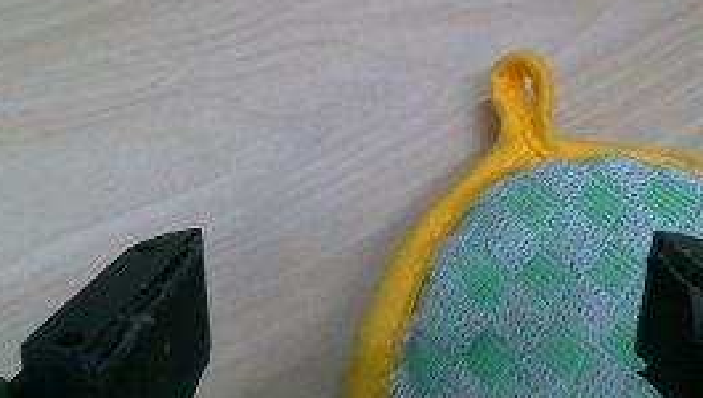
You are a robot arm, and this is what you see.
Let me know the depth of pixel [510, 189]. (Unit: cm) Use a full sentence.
The distance between the lens and pixel [510, 189] is 13.4 cm.
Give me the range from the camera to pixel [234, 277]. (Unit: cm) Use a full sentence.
In this image, the depth of pixel [234, 277] is roughly 14.8 cm.
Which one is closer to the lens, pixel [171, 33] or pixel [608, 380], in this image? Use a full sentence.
In this photo, of pixel [171, 33] and pixel [608, 380], the one closer to the camera is pixel [608, 380].
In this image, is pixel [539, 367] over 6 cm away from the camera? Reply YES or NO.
YES.
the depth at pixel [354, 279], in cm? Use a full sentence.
Pixel [354, 279] appears at a camera distance of 14.9 cm.
